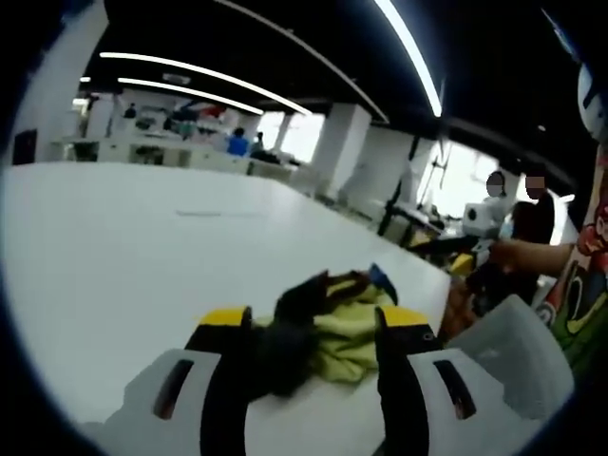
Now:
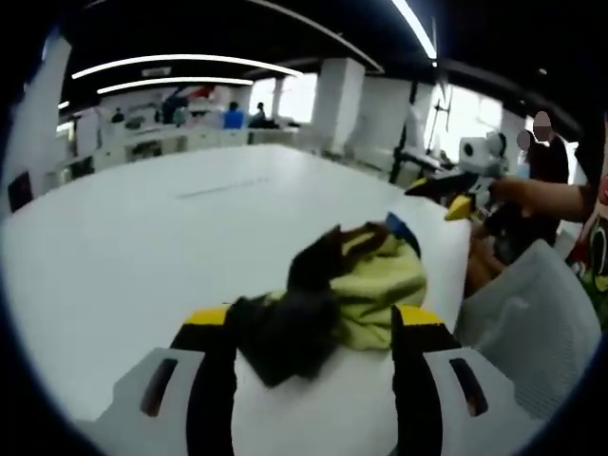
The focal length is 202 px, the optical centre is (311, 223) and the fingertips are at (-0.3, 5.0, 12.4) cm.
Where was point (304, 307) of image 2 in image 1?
[289, 336]
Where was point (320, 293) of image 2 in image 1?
[304, 326]
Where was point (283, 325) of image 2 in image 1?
[269, 349]
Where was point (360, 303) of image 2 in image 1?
[337, 340]
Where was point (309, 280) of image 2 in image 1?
[295, 314]
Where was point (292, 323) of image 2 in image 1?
[276, 348]
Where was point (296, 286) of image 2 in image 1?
[283, 317]
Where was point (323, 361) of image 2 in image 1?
[298, 386]
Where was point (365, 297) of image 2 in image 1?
[342, 335]
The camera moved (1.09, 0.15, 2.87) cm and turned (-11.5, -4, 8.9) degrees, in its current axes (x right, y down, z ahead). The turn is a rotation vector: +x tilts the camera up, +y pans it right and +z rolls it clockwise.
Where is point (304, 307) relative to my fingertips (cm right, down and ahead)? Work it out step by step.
Match in image 1: (289, 336)
Lens distortion: too large to triangulate
Estimated depth ≈ 15.0 cm
Right of the camera ≈ -0.6 cm
Down from the camera ≈ 6.6 cm
From the fingertips = (right, down, depth) − fingertips = (-0.6, 6.6, 15.0) − (-0.3, 5.0, 12.4) = (-0.3, 1.6, 2.6) cm
Would the fingertips close on that exact spot? no
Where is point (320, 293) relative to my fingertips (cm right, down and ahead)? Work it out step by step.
Match in image 1: (304, 326)
Lens distortion: too large to triangulate
Estimated depth ≈ 16.3 cm
Right of the camera ≈ 0.7 cm
Down from the camera ≈ 5.9 cm
From the fingertips = (right, down, depth) − fingertips = (0.7, 5.9, 16.3) − (-0.3, 5.0, 12.4) = (1.0, 0.9, 3.9) cm
Would the fingertips close on that exact spot? no
